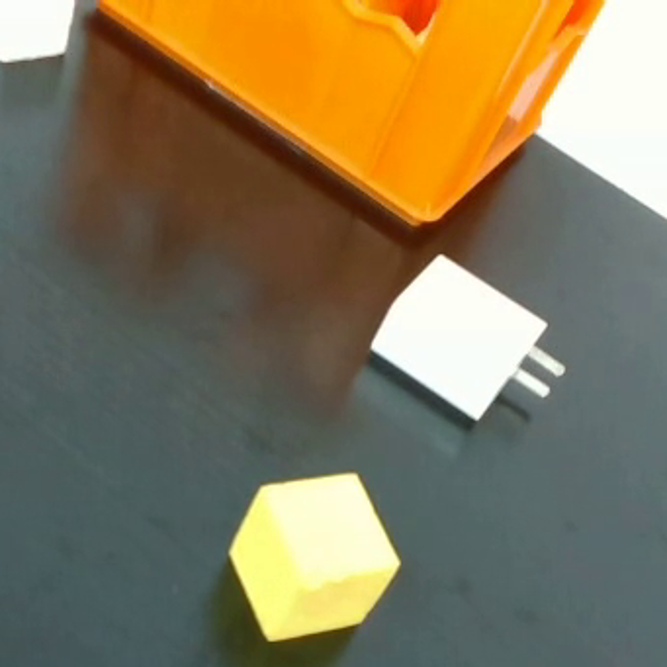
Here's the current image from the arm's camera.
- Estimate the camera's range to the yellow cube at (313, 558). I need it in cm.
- approx. 35 centimetres
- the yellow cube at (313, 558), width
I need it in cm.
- approx. 5 centimetres
